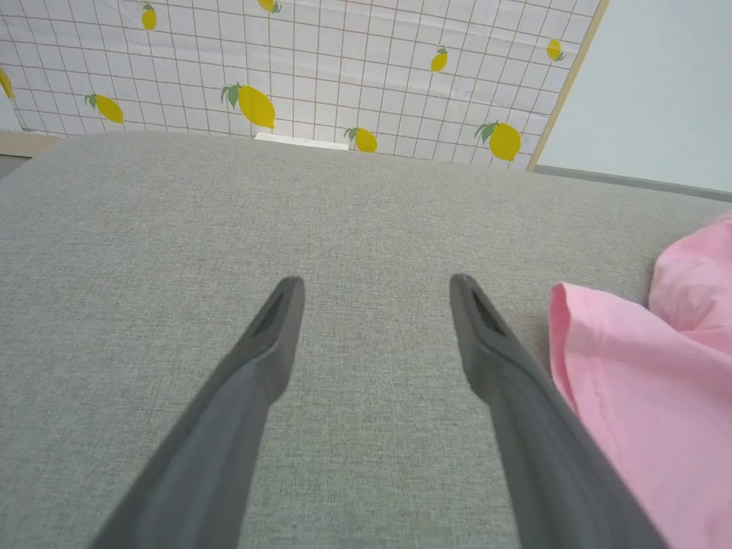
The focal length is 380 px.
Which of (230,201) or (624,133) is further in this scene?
(624,133)

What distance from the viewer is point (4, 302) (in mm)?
200

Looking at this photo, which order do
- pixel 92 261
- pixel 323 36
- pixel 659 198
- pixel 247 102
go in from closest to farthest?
pixel 92 261, pixel 659 198, pixel 323 36, pixel 247 102

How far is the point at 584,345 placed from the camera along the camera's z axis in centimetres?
20.2

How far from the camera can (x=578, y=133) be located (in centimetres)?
100.8

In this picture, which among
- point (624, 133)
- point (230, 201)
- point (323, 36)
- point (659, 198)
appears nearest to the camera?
point (230, 201)

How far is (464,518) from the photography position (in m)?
0.160

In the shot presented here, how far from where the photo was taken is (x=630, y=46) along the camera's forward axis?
85.9 cm

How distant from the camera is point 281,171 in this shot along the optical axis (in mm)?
334

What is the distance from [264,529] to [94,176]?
0.306 meters

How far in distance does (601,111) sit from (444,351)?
105.4 cm

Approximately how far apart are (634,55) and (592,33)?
285 mm

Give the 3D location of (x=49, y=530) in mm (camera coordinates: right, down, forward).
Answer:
(-114, 93, 131)

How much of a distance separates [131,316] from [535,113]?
2.806 feet

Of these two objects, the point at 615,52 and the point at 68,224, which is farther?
the point at 615,52

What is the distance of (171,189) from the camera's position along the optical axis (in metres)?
0.299

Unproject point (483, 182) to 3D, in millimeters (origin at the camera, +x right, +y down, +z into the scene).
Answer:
(113, -90, 367)

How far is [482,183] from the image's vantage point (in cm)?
36.7

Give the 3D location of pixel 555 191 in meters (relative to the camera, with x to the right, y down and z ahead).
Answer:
(0.189, -0.084, 0.378)

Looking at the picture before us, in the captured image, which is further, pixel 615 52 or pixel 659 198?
pixel 615 52

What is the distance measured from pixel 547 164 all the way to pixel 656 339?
100.4cm

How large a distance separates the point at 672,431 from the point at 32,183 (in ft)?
1.519

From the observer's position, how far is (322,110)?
31.36 inches
